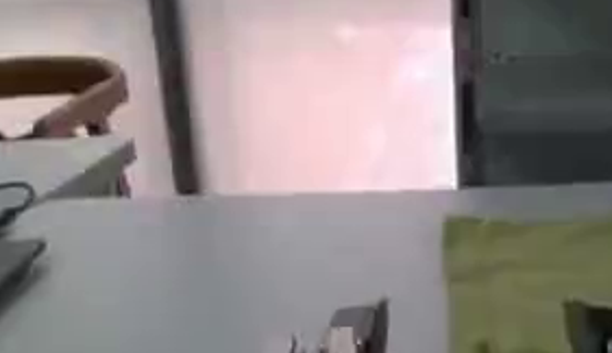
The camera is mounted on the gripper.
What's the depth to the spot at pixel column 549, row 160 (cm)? Approximately 140.7 cm.
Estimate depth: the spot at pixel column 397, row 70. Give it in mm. It's 1660 mm away.
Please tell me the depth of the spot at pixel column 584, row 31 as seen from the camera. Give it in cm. The spot at pixel column 584, row 31 sits about 134.4 cm away.
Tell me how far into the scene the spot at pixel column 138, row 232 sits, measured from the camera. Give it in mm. The spot at pixel column 138, row 232 sits about 535 mm away.
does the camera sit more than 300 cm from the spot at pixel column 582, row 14 no
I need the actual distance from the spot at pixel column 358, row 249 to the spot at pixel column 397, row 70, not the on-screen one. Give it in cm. That's roughly 124.2 cm.
